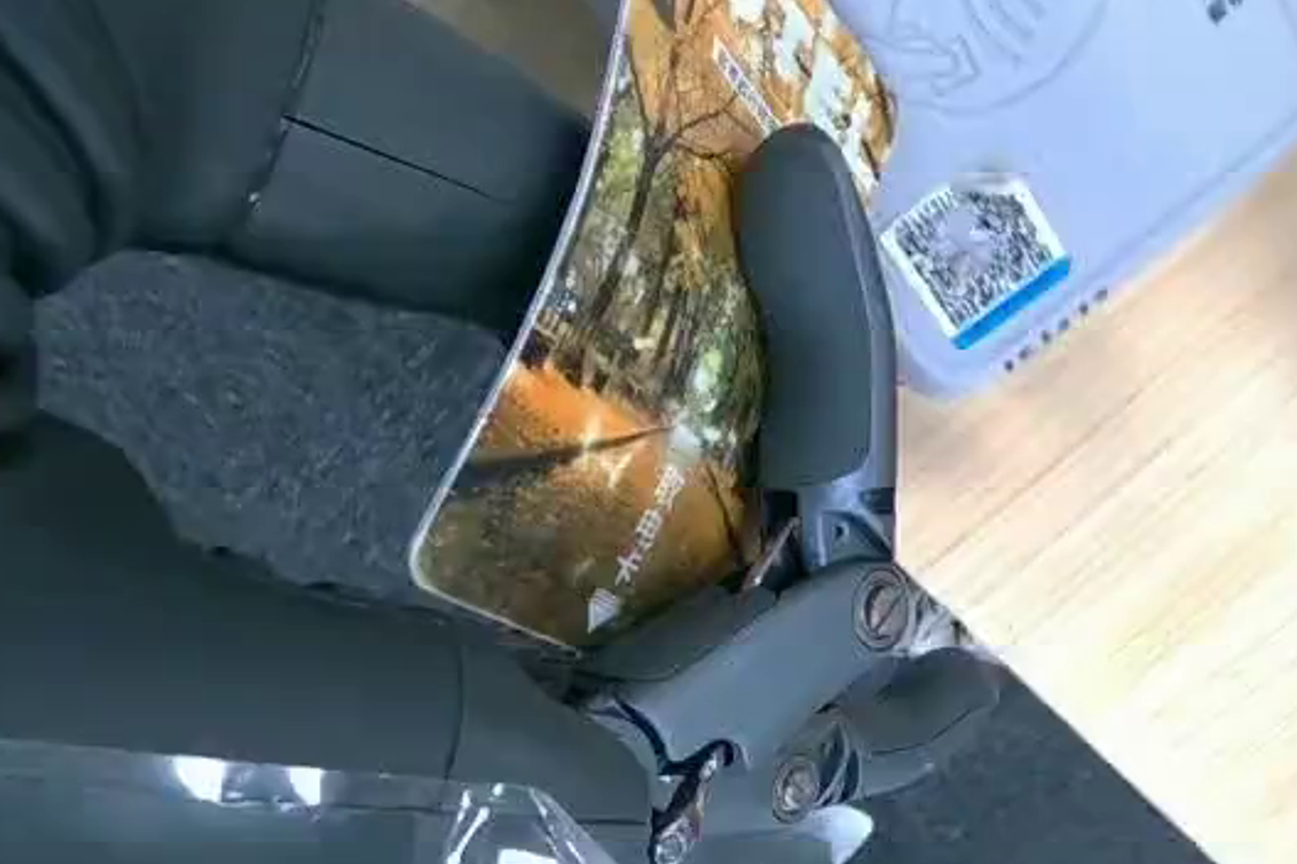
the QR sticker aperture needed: 2.2 cm
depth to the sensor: 14.9 cm
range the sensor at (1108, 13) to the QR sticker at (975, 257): 3.8 cm
